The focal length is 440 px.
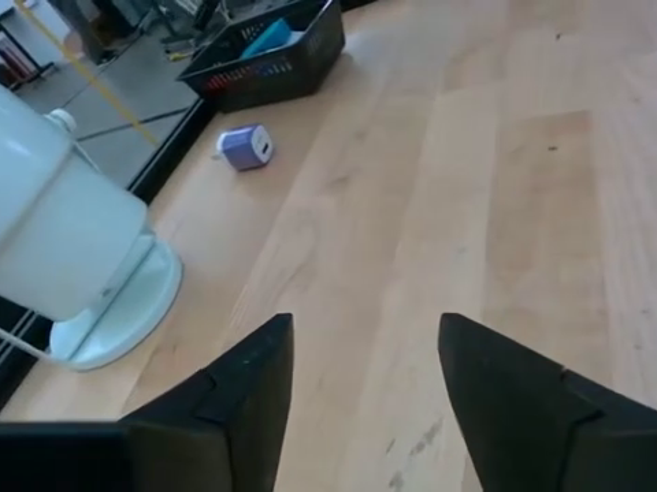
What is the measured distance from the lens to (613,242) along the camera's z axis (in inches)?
7.34

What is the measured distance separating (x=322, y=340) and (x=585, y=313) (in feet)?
0.370

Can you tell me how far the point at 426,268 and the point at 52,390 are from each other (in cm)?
24.4

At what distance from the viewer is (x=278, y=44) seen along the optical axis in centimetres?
45.8

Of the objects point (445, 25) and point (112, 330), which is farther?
point (445, 25)

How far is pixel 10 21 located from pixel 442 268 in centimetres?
624.7

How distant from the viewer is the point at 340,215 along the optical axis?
0.274m

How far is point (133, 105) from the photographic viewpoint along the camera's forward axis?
3283mm

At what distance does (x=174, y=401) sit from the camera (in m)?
0.063

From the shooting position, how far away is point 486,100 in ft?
0.954

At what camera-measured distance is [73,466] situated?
35mm

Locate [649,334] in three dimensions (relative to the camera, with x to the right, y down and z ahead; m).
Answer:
(0.114, 0.031, 0.157)

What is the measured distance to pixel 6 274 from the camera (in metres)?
0.222

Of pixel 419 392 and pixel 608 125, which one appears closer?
pixel 419 392

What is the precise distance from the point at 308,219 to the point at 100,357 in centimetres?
15.4

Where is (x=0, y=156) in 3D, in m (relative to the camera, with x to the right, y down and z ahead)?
(-0.153, -0.042, 0.204)

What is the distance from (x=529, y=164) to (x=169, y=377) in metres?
0.226

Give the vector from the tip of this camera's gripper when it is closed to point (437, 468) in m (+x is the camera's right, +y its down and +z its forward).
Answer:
(0.030, 0.059, 0.047)

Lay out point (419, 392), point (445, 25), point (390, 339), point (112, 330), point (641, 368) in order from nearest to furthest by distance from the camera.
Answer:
point (641, 368), point (419, 392), point (390, 339), point (112, 330), point (445, 25)

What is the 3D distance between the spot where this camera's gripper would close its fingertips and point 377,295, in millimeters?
111

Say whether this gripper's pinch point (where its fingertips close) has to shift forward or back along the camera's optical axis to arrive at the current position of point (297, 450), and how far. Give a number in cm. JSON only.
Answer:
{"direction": "forward", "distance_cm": 7.3}

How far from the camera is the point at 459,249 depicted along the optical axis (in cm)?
21.9

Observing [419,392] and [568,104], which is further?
[568,104]

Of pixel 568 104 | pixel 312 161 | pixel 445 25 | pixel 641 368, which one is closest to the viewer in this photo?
pixel 641 368

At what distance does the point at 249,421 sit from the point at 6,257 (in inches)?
8.39

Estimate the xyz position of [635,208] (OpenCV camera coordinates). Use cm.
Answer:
(13.3, -1.6, 19.3)

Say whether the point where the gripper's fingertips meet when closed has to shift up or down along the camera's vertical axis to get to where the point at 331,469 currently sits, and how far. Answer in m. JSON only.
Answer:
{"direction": "down", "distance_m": 0.067}
